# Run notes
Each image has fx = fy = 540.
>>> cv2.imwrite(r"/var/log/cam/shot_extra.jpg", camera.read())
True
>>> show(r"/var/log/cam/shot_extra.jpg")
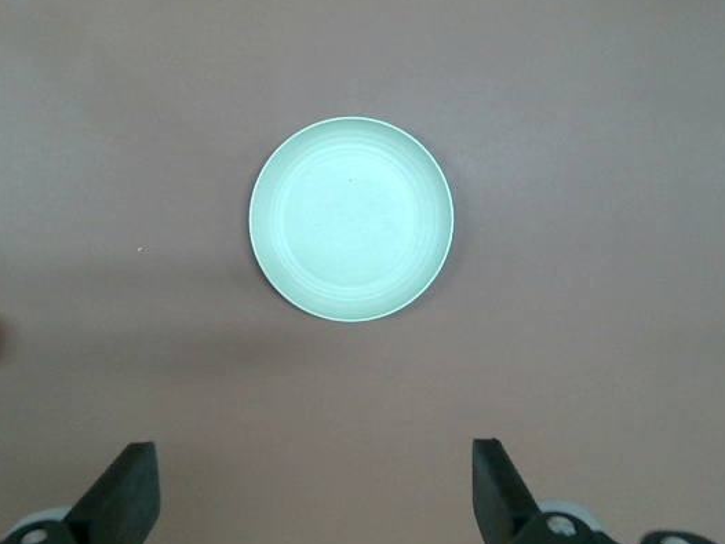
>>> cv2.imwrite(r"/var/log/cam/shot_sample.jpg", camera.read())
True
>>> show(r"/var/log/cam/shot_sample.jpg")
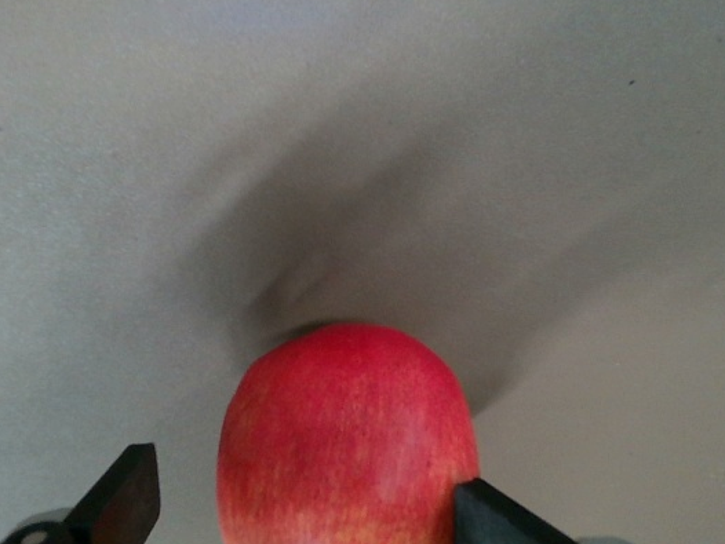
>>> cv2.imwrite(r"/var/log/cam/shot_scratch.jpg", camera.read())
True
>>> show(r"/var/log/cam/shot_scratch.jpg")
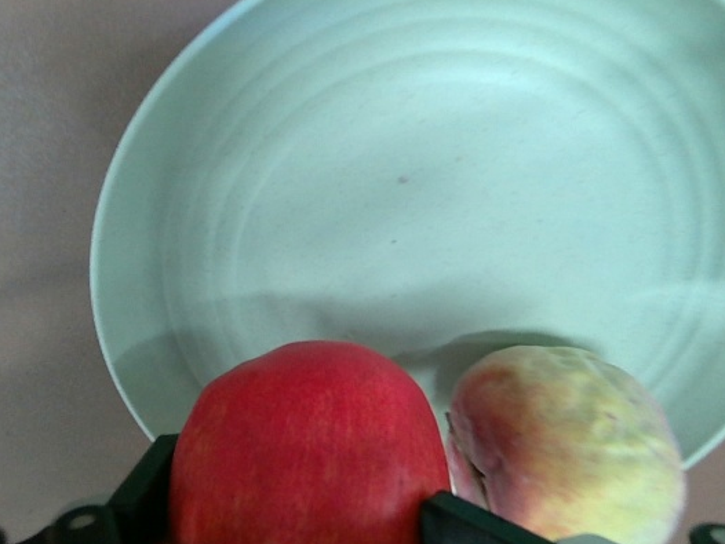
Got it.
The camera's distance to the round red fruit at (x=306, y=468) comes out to 4.6 in.
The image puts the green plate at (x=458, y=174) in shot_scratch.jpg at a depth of 6.6 in.
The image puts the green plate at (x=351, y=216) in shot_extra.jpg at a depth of 23.8 in.
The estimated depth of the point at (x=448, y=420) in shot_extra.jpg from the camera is 25.2 in.
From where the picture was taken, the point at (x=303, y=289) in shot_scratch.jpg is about 7.3 in away.
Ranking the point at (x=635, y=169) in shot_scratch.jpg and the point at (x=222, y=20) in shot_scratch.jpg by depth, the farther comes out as the point at (x=635, y=169) in shot_scratch.jpg.
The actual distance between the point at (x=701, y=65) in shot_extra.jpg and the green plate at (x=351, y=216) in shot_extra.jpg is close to 17.1 in.
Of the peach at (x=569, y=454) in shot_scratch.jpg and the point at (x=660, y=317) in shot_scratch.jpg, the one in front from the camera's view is the peach at (x=569, y=454) in shot_scratch.jpg.
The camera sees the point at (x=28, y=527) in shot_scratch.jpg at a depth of 9.6 in.
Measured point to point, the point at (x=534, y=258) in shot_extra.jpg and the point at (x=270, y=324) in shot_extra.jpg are 12.3 in apart.
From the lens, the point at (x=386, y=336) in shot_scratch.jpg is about 7.8 in away.
